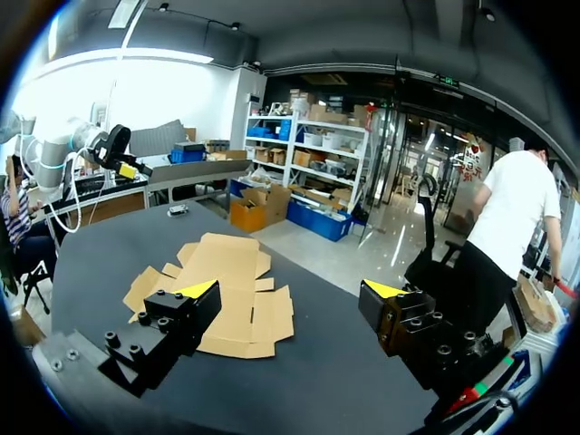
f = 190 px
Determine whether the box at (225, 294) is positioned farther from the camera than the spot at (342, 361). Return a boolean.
True
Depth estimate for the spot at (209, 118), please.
3.03 meters.
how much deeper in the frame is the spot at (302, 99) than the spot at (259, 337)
2.28 meters.
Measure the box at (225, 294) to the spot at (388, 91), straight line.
4.17 meters.
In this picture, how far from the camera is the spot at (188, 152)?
1.92 meters.
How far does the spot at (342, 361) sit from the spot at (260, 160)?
3.30 meters.
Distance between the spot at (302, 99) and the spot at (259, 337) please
3.09 meters.
